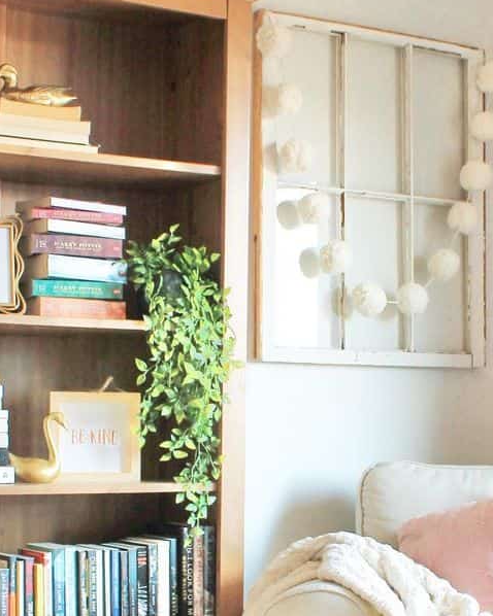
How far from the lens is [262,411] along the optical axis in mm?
3440

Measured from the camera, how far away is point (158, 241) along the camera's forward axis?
2940 millimetres

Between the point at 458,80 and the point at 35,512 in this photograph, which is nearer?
the point at 35,512

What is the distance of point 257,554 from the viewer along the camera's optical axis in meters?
3.41

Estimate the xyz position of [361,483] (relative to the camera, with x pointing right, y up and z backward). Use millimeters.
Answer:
(289, -442, -3274)

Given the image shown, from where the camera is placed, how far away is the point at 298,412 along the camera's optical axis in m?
3.48

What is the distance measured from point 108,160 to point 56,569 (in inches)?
35.5

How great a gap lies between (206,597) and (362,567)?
0.45m

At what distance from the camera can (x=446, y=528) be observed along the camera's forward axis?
9.66 feet

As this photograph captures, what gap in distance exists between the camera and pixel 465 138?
382 centimetres

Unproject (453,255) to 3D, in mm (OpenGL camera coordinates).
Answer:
(579, 145, -3680)

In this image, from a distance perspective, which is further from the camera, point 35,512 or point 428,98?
point 428,98

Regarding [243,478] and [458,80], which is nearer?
[243,478]

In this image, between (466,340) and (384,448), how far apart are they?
41 centimetres

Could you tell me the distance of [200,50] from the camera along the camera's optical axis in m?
3.23

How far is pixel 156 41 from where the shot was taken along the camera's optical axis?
3360 mm

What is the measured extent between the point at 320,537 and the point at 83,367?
748 mm

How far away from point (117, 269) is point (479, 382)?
129cm

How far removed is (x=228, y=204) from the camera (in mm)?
3036

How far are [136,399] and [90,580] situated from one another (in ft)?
1.38

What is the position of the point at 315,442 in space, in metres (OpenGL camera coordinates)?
(0.18, -0.36, -3.50)
